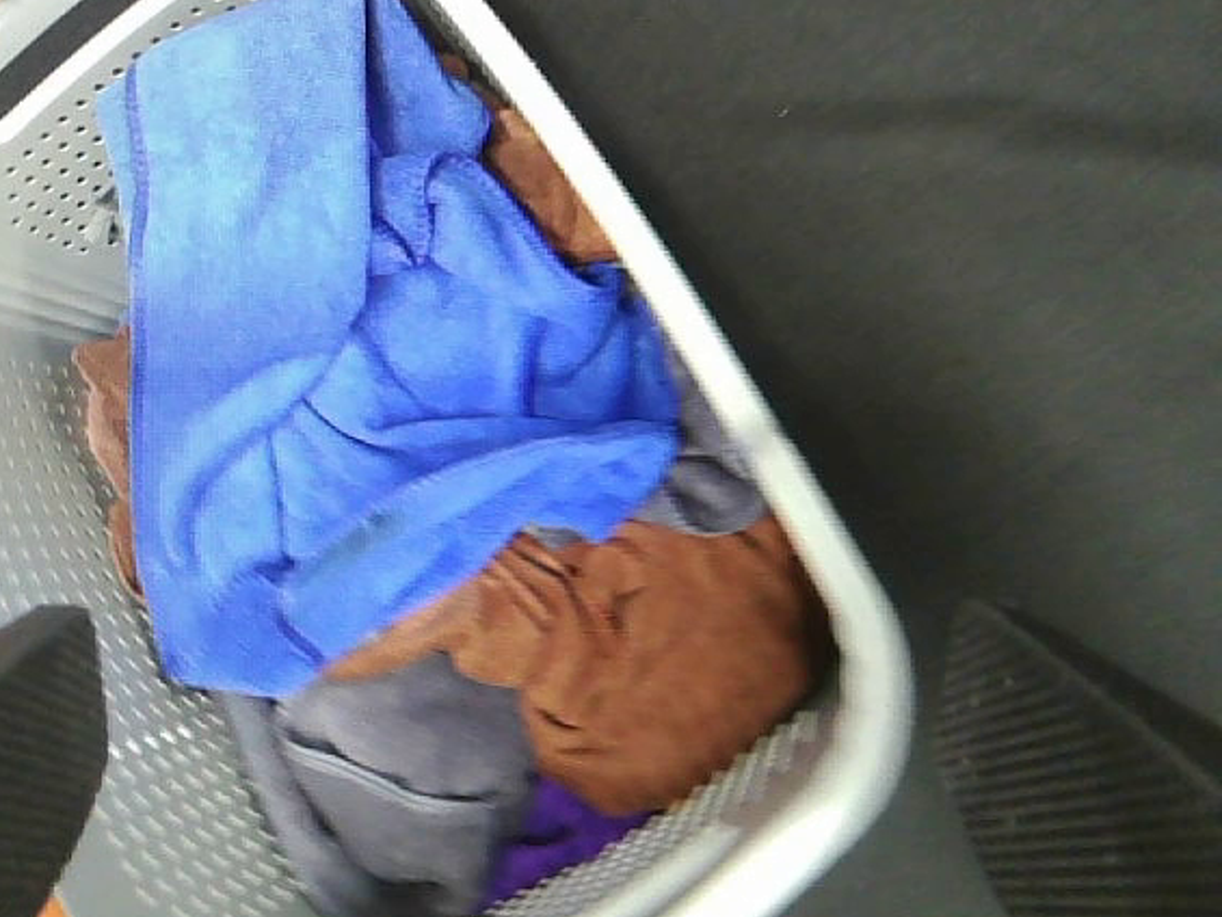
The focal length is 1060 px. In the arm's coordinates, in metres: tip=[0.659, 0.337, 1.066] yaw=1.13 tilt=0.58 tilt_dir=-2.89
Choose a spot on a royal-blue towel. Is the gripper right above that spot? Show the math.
Royal-blue towel: at (344, 340)
Going straight down, the gripper lands at: (825, 540)
Error right in the image ≈ -0.173 m
Error up in the image ≈ 0.074 m
Image right, in the arm's axes = (cos(yaw), sin(yaw)) = (cos(1.13), sin(1.13)) = (0.427, 0.904)
Image up, in the arm's axes = (-sin(yaw), cos(yaw)) = (-0.904, 0.427)
Move = error right × image right + error up × image up = -0.173 × (0.427, 0.904) + 0.074 × (-0.904, 0.427) = (-0.141, -0.125) m
Goal = tip + move = (0.659, 0.337) + (-0.141, -0.125) = (0.518, 0.212) m
Distance to move = √((-0.141)² + (-0.125)²) = 0.188 m
Lined up (within 0.02 m)? 0.188 ≥ 0.02, so no
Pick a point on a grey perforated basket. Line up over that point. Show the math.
Grey perforated basket: at (790, 504)
Going straight down, the gripper lands at: (825, 540)
Error right in the image ≈ 0.009 m (measured in the arm's xy plane; from this camera angle, the point appears left of the landing spot)
Error up in the image ≈ 0.018 m
Image right, in the arm's axes = (cos(yaw), sin(yaw)) = (cos(1.13), sin(1.13)) = (0.427, 0.904)
Image up, in the arm's axes = (-sin(yaw), cos(yaw)) = (-0.904, 0.427)
Move = error right × image right + error up × image up = 0.009 × (0.427, 0.904) + 0.018 × (-0.904, 0.427) = (-0.012, 0.016) m
Goal = tip + move = (0.659, 0.337) + (-0.012, 0.016) = (0.647, 0.353) m
Distance to move = √((-0.012)² + 0.016²) = 0.02000 m
Already lined up (within 0.02 m)? 0.02000 ≥ 0.02, so no
